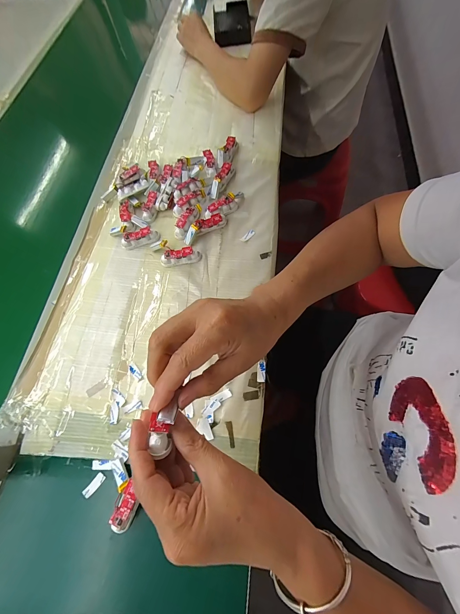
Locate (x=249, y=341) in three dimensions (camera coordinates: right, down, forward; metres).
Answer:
(0.016, 0.028, 0.216)

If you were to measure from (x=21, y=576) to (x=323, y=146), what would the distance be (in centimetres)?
101.2

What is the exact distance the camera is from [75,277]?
16.58 inches

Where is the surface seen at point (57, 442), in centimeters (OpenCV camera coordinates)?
(-21.6, 17.0, 32.9)

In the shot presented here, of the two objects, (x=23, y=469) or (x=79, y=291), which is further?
(x=79, y=291)

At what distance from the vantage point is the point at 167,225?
45.1 cm

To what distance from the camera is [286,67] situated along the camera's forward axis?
0.616m

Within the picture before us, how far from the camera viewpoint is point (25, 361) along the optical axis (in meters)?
0.371

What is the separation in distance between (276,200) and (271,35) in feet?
1.017

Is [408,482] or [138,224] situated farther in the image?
[138,224]

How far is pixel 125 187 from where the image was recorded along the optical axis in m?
0.463

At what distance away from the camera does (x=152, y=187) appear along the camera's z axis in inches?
18.64

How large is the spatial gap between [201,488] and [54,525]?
0.243m

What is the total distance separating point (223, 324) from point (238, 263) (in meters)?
0.223

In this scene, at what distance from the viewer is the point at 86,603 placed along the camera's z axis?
268 mm

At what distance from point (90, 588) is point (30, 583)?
66 mm

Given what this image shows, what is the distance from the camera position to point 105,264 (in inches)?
16.76

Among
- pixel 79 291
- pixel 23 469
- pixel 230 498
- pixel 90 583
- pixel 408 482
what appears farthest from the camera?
pixel 79 291

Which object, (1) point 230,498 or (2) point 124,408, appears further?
(2) point 124,408

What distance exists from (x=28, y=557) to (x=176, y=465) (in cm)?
23.5

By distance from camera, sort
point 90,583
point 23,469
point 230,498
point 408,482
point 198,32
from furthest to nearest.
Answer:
point 198,32 > point 23,469 > point 90,583 > point 408,482 > point 230,498

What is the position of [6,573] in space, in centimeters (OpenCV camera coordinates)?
(-24.0, 28.6, 28.2)

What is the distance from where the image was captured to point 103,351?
0.370 m
